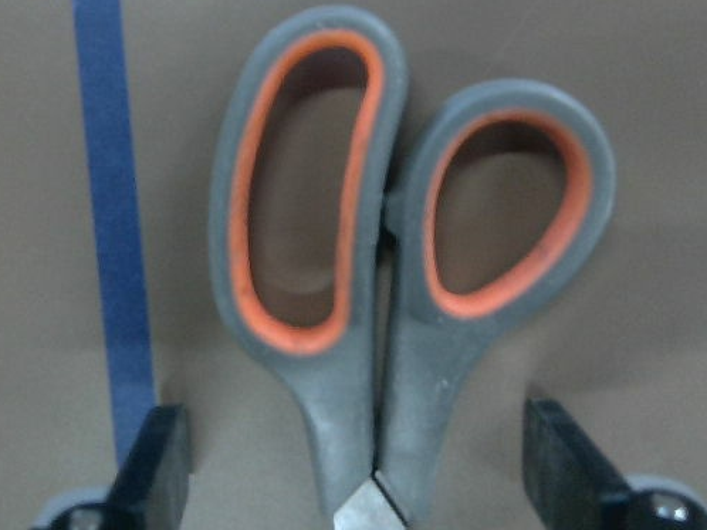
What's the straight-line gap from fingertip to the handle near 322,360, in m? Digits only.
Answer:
0.037
